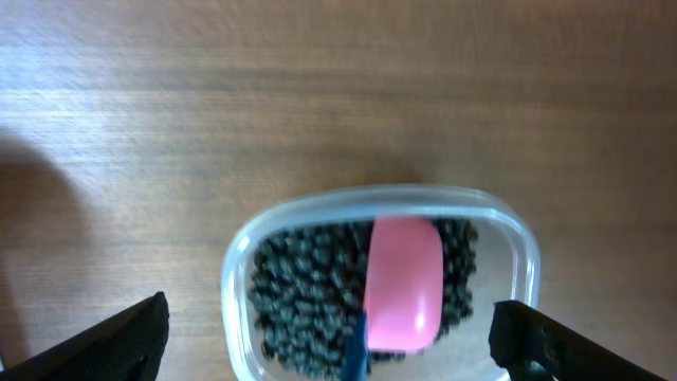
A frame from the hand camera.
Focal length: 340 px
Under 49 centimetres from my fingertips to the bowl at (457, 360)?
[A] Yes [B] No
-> [A] Yes
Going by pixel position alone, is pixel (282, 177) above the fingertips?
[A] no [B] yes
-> [B] yes
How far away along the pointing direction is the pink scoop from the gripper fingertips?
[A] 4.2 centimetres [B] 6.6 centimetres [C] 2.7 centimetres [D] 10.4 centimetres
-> [B] 6.6 centimetres
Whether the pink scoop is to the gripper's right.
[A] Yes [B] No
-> [A] Yes
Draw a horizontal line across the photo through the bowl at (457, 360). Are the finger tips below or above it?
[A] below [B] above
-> [B] above
